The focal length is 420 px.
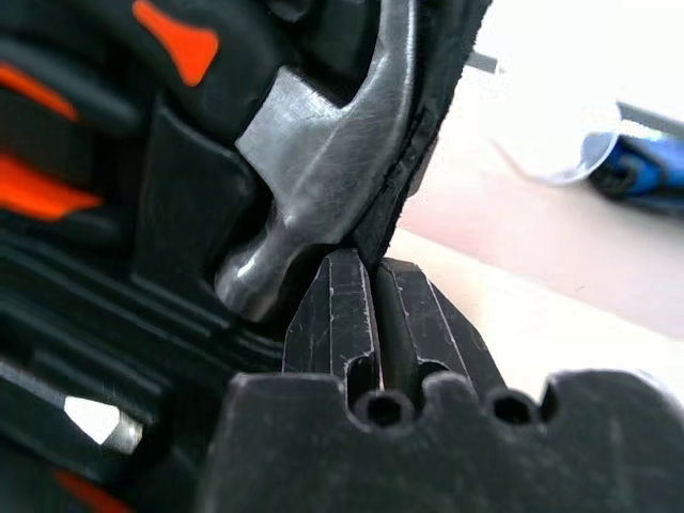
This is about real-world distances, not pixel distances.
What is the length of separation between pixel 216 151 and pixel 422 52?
5.2 centimetres

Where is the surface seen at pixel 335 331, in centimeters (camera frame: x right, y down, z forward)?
(-0.1, 1.3, 7.0)

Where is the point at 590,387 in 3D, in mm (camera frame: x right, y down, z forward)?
(35, 18, 59)

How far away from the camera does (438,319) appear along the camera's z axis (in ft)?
0.248

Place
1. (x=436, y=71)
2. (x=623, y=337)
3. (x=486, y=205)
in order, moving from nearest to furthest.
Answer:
(x=436, y=71) < (x=623, y=337) < (x=486, y=205)

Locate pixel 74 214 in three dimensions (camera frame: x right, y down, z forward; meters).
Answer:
(-0.082, -0.013, 0.130)

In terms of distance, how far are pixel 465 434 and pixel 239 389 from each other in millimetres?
31

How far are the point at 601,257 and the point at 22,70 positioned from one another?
30.4 centimetres

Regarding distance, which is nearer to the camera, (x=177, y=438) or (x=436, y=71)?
(x=436, y=71)

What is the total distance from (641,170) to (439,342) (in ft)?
1.152

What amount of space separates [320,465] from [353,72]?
0.081 m

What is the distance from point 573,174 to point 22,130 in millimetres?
369

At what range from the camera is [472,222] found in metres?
0.272

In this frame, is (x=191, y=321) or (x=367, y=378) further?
(x=191, y=321)

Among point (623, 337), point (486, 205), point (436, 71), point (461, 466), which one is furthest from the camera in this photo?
point (486, 205)

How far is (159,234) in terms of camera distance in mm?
123

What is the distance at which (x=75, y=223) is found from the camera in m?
0.131

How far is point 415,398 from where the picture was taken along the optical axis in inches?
2.55

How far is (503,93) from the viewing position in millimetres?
394

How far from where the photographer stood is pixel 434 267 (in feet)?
0.724

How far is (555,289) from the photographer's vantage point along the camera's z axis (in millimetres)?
232

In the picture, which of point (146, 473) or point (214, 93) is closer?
point (214, 93)

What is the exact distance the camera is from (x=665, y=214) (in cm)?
35.6
